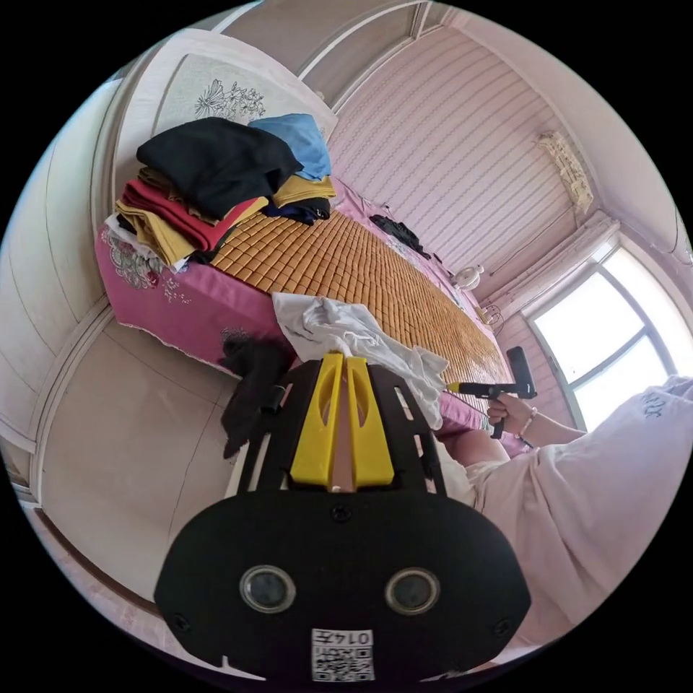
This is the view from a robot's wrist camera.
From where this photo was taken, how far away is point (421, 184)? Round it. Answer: 1.57 m
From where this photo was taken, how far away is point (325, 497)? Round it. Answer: 0.05 m
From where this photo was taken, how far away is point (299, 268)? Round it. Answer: 0.50 m
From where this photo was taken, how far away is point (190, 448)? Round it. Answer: 0.53 m
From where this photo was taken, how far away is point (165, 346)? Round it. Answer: 0.62 m
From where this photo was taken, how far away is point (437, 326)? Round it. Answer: 0.89 m
